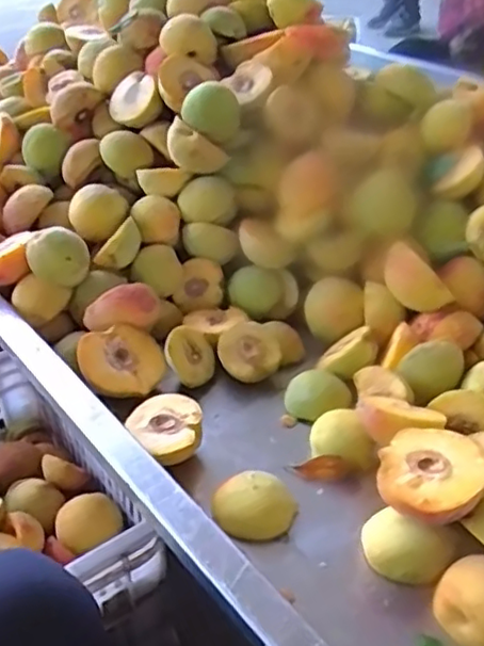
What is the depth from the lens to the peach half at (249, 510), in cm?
48.7
